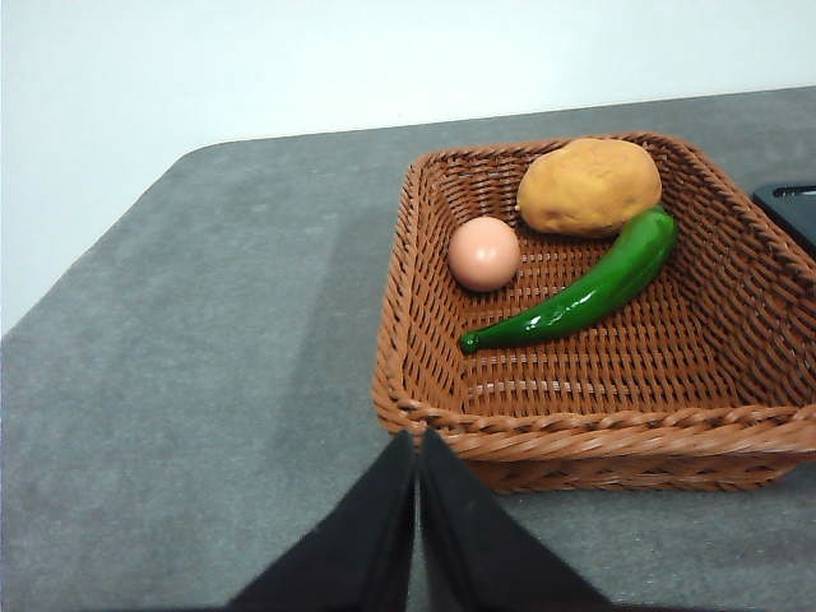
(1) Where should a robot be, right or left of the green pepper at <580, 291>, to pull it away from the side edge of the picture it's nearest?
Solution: Left
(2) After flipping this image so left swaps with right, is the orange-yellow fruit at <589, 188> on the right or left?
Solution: Left
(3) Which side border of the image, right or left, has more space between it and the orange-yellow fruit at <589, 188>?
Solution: Left
